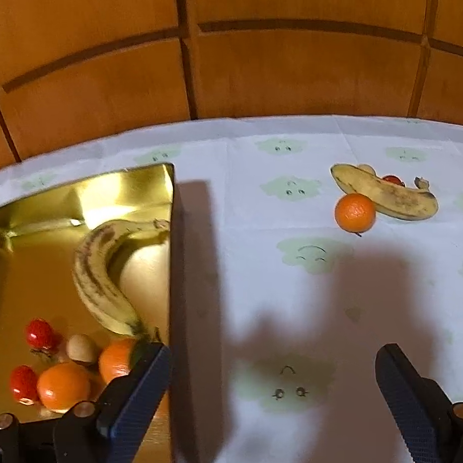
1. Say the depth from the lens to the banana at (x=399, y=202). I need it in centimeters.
Approximately 29.8 cm
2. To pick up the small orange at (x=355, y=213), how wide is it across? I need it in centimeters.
Approximately 4.0 cm
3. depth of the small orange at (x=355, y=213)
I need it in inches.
Approximately 11.0 in
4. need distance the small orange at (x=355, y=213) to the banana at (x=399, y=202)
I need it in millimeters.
Approximately 61 mm
